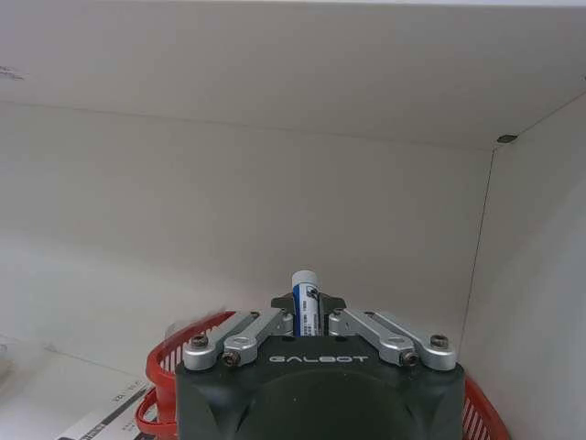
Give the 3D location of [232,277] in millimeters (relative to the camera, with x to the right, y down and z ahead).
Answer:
(-66, 63, 418)

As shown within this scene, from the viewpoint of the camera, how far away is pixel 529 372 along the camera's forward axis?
21.6 cm

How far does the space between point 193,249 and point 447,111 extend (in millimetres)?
306

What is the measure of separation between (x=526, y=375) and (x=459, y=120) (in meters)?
0.19

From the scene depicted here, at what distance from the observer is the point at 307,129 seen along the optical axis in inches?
15.39

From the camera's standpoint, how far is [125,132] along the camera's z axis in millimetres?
452

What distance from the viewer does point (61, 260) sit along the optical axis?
1.551ft

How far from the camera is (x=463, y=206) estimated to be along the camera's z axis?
1.190 ft

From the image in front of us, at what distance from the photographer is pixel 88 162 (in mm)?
464

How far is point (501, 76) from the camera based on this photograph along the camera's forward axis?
0.658ft

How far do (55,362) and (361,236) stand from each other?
16.32 inches

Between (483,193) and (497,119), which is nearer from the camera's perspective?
(497,119)

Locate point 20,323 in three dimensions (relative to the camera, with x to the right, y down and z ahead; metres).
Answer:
(-0.368, 0.138, 0.487)

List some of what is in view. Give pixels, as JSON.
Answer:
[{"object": "white-and-blue tube", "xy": [304, 301]}]

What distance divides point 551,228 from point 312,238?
226 mm

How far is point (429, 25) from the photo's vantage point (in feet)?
0.54

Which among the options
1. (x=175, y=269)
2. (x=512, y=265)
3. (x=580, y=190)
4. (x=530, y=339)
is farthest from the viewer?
(x=175, y=269)

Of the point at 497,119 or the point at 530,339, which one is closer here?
the point at 530,339
